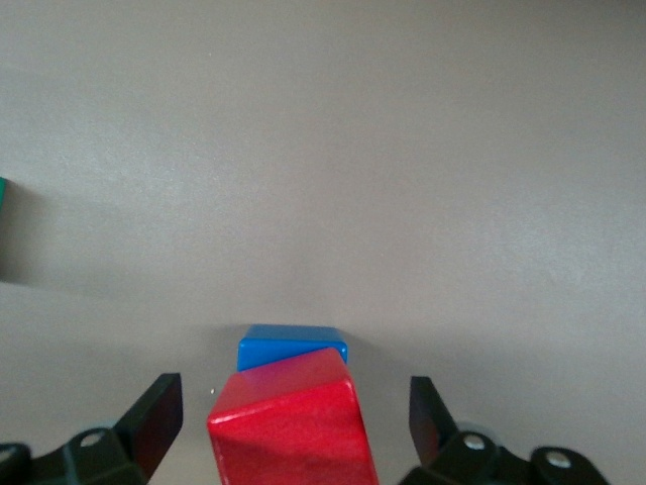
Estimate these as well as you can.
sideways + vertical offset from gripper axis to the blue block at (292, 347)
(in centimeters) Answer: Left: 0.4 cm / up: 1.0 cm.
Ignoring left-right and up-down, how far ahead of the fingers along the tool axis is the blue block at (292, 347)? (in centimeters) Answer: About 1.8 cm.
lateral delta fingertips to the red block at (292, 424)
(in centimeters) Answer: Left: 0.1 cm.
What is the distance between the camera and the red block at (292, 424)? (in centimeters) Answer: About 13.5 cm.
